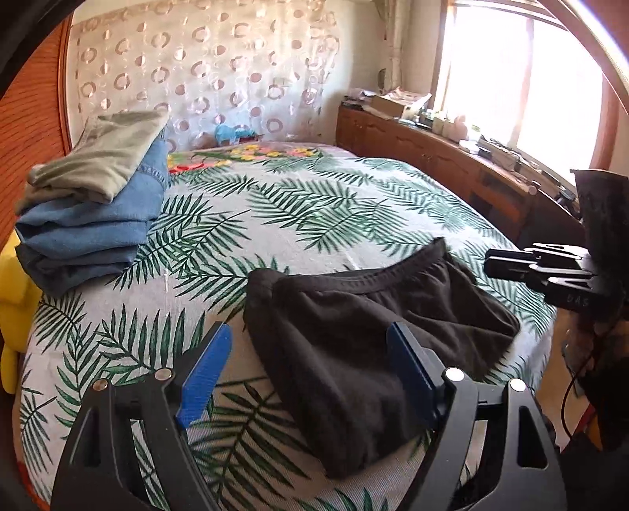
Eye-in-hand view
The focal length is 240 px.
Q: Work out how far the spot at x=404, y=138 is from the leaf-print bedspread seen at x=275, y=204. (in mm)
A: Roughly 1556 mm.
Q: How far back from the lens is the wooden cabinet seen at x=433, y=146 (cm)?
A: Roughly 125.4 cm from the viewpoint.
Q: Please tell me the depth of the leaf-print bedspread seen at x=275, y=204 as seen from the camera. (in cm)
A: 29.7 cm, roughly.
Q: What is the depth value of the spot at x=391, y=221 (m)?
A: It's 0.300 m away.
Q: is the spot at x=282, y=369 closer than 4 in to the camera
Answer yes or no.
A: no
